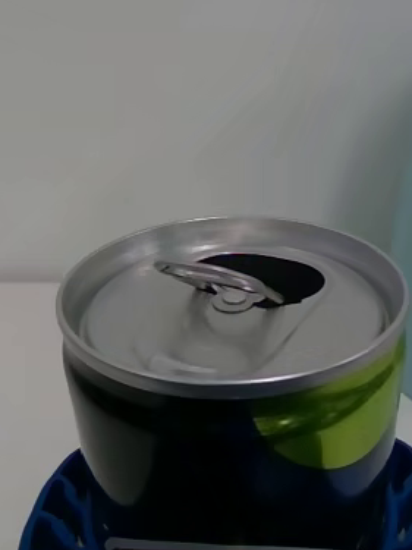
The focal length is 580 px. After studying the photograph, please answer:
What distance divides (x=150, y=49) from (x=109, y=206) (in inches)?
4.75

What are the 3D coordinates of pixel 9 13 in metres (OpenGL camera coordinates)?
(-0.129, 0.172, -0.380)

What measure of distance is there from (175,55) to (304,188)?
13.7 cm

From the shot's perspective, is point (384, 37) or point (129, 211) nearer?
point (384, 37)

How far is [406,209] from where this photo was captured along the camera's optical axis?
34.0 centimetres

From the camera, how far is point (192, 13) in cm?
38.0

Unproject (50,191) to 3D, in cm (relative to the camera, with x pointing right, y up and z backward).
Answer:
(-11.6, 6.3, -44.0)

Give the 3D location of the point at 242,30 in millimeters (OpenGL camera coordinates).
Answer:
(25, 167, -385)

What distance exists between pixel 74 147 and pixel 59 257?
0.092 m

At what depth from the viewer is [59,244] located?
461 millimetres

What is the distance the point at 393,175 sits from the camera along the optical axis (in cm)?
43.6

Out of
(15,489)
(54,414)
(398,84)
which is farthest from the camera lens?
(398,84)

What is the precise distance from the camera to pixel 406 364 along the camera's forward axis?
35.8 cm

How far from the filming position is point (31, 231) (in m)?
0.456

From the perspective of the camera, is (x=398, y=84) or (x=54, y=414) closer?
(x=54, y=414)

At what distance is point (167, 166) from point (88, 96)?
0.074 m

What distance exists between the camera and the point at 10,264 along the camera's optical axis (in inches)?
18.50

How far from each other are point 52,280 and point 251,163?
0.618 feet

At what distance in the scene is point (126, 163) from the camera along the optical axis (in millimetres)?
430

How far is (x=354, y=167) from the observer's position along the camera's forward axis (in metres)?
0.433

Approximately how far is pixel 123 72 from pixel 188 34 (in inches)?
2.03

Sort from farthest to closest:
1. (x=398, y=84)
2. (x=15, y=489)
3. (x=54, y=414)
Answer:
(x=398, y=84) > (x=54, y=414) > (x=15, y=489)
